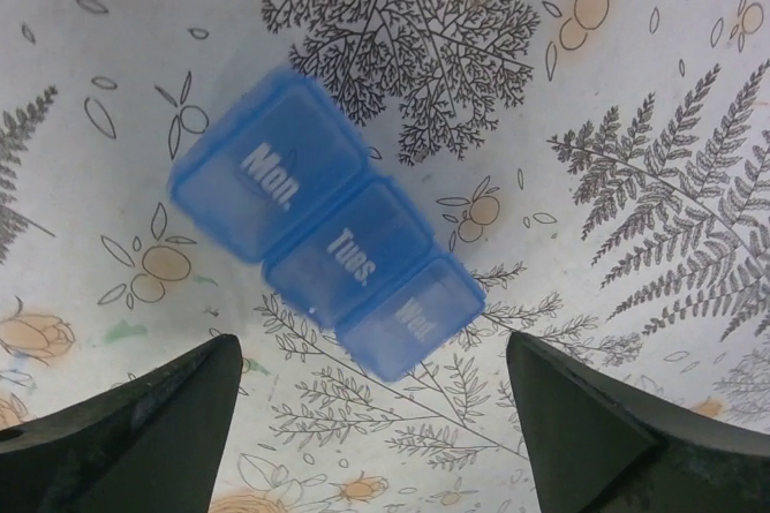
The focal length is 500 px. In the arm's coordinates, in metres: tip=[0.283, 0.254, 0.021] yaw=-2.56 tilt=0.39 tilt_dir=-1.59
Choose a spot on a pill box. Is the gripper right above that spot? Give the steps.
Pill box: pixel (278, 187)
Spot straight below the gripper: (373, 343)
Error right in the image ≈ -0.022 m
Error up in the image ≈ 0.053 m
Image right, in the arm's axes = (cos(yaw), sin(yaw)) = (cos(-2.56), sin(-2.56)) = (-0.836, -0.549)
Image up, in the arm's axes = (-sin(yaw), cos(yaw)) = (0.549, -0.836)
Move = error right × image right + error up × image up = -0.022 × (-0.836, -0.549) + 0.053 × (0.549, -0.836) = (0.047, -0.032) m
New position = tip + move = (0.283, 0.254) + (0.047, -0.032) = (0.330, 0.222) m
Length of the move = √(0.047² + (-0.032)²) = 0.057 m
Lined up (within 0.02 m)? 0.057 ≥ 0.02, so no
